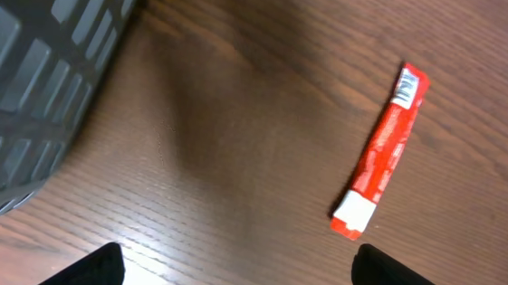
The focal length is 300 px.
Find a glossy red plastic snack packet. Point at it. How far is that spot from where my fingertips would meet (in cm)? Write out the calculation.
Where the fingertips would meet: pixel (232, 259), depth ≈ 9.5 cm
Glossy red plastic snack packet: pixel (383, 151), depth ≈ 24.1 cm
Forward = object depth − fingertip depth = 24.1 − 9.5 = 14.6 cm
Right of the fingertips ≈ 12.2 cm
Down from the fingertips ≈ -3.7 cm
Straight-line distance = √(forward² + right² + down²) = √(14.6² + 12.2² + (-3.7)²) = 19.4 cm
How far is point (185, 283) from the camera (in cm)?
22.4
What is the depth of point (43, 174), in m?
0.161
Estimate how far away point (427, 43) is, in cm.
26.2
